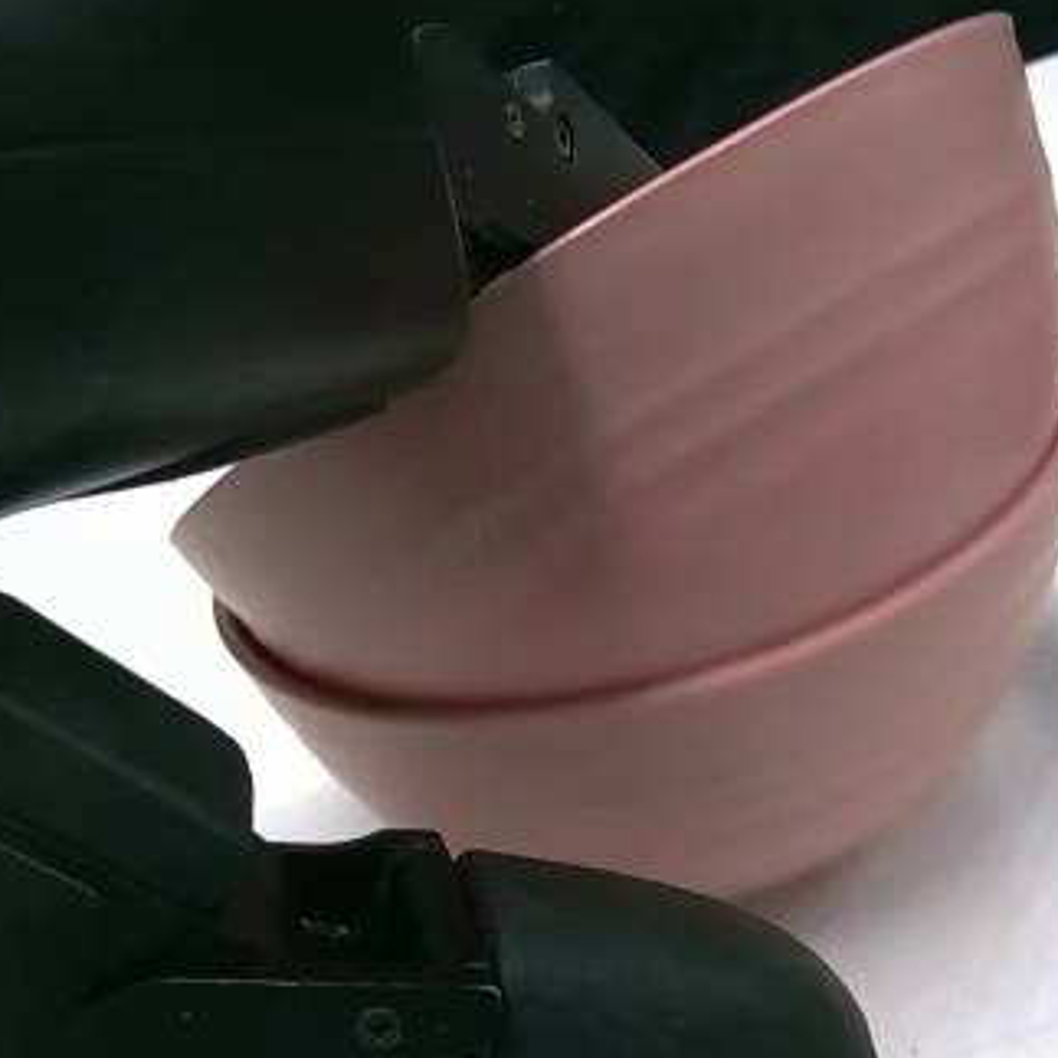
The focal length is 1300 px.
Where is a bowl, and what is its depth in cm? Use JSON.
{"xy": [761, 388], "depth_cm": 11.3}
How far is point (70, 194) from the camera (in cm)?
6.3
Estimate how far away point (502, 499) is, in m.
0.116
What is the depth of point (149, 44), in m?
0.065
